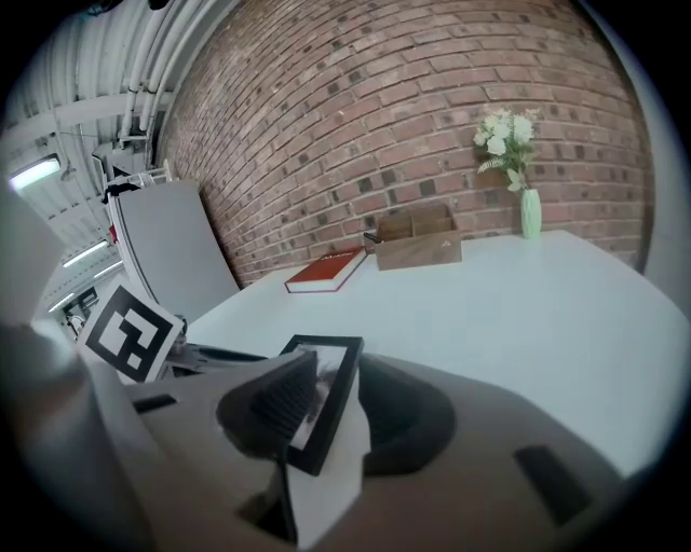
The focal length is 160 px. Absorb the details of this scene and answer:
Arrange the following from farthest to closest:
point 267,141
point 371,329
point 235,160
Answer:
point 235,160
point 267,141
point 371,329

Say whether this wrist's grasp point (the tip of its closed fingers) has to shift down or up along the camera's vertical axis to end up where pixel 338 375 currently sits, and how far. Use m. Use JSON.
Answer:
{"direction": "down", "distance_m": 0.056}

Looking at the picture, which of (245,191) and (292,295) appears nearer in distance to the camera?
(292,295)

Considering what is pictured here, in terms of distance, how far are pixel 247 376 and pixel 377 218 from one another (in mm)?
518

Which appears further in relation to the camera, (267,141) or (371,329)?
(267,141)

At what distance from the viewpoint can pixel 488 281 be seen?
217 mm

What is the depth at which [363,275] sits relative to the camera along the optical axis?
16.11 inches

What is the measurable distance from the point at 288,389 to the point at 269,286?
1.885 feet

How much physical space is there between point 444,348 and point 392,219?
36.0 centimetres

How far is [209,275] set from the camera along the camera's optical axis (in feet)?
2.78

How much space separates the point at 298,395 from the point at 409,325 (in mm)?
174

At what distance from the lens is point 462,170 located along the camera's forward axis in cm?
32.6

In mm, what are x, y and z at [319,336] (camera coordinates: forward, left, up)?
(227, 28, -90)

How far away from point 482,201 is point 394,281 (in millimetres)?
349

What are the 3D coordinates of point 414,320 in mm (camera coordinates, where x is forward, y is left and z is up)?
(213, -107, -64)

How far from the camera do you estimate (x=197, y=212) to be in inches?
30.54

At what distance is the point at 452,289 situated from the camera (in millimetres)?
238

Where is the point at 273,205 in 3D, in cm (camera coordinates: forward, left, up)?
(65.0, 28.0, 30.6)

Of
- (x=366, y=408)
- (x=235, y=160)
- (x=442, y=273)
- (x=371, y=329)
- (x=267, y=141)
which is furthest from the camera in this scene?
(x=235, y=160)

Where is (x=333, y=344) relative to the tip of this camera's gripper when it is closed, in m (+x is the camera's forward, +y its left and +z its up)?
(0.100, 0.000, -0.039)

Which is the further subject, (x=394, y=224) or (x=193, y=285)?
(x=193, y=285)

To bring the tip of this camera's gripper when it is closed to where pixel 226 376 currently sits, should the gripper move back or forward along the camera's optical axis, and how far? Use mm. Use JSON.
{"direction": "back", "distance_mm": 48}

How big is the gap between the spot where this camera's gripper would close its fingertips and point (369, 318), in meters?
0.16

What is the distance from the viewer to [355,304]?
302 millimetres

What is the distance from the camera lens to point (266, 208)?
67.5 centimetres

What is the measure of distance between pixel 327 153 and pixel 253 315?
0.55 metres

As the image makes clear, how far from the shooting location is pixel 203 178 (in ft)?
2.59
